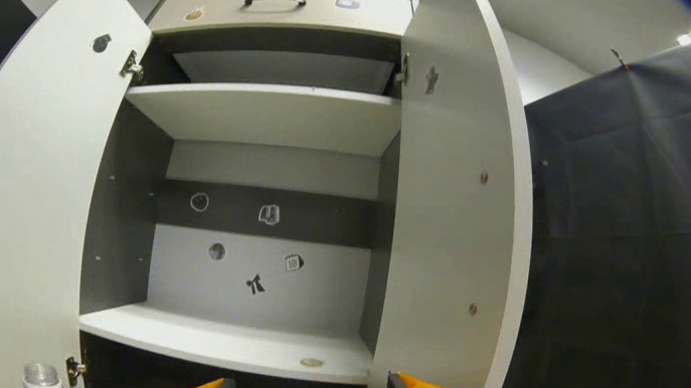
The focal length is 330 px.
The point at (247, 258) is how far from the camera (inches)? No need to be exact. About 24 in.
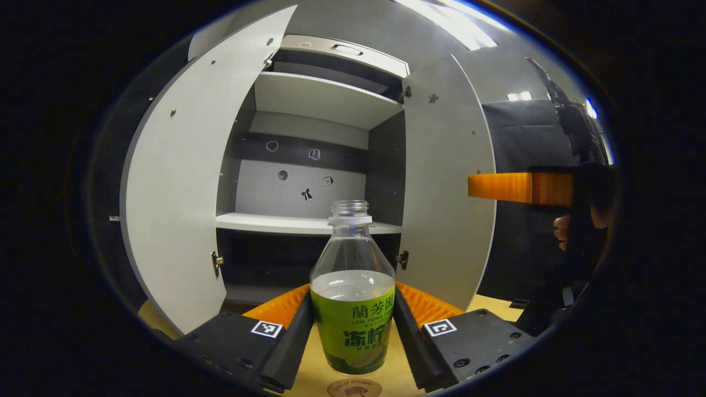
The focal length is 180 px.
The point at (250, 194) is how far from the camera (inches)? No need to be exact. About 22 in.
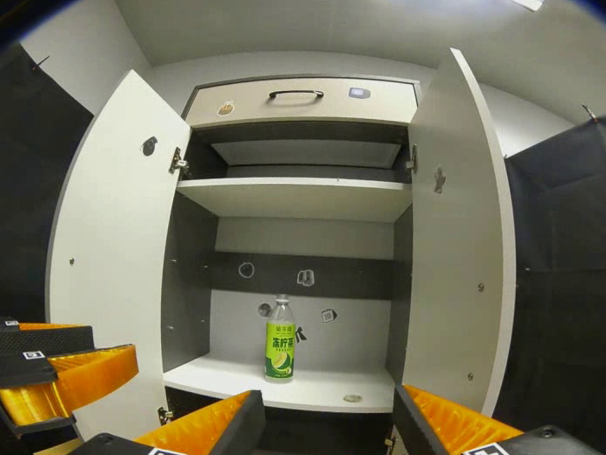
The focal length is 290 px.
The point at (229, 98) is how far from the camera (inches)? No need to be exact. About 23 in.
